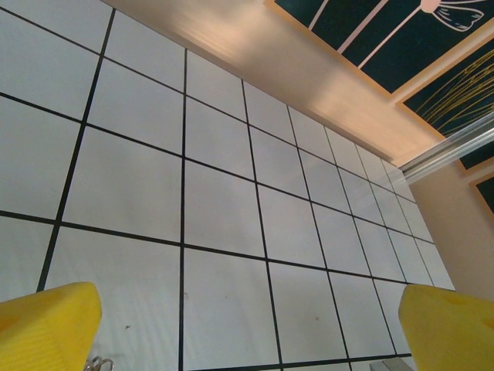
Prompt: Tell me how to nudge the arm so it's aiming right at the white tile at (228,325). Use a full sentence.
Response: The planar move that aligns the end effector with the white tile at (228,325) is 1.7 cm to the left and 15.1 cm down.

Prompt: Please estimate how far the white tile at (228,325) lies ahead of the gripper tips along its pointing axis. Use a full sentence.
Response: The remaining forward travel before the fingers are even with the white tile at (228,325) is 11.4 cm.

